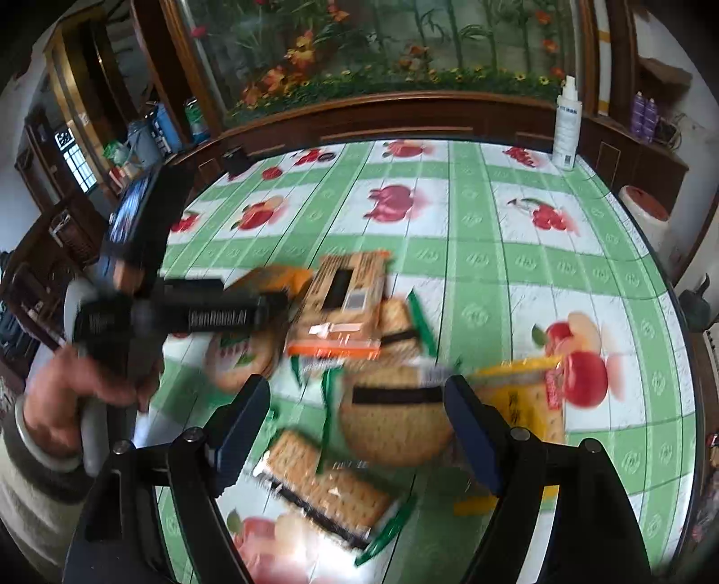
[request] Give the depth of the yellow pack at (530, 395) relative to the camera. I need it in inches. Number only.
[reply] 5.8
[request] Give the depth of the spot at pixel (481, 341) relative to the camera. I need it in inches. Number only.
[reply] 7.9
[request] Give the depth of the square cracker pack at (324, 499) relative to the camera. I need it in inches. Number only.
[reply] 5.4
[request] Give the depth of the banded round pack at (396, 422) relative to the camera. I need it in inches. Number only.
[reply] 6.1
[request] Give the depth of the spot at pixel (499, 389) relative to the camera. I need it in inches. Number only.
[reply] 6.2
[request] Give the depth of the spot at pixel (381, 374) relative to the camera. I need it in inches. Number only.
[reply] 7.2
